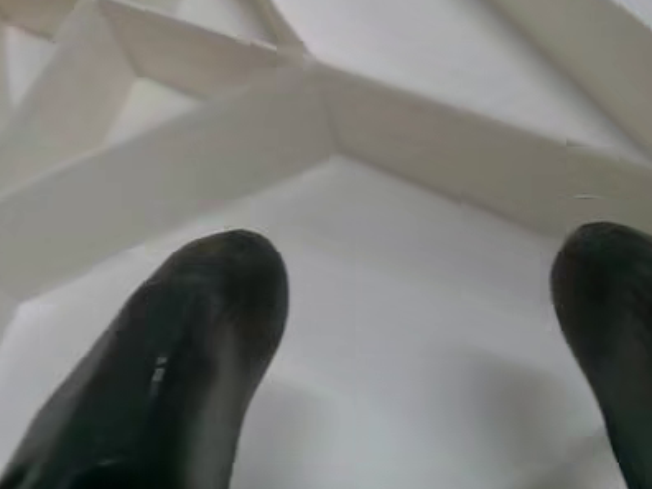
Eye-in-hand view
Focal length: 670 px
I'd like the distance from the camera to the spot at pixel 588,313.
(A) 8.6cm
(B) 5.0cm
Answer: A
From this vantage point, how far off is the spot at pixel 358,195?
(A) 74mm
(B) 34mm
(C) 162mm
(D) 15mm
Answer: C
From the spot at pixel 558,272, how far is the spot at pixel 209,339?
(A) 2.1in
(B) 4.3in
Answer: A
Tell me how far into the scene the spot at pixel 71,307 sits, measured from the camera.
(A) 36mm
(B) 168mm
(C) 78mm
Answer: B
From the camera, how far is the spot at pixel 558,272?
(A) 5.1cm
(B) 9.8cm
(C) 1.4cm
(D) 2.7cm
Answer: B
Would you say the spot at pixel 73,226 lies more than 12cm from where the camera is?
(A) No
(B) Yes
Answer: B
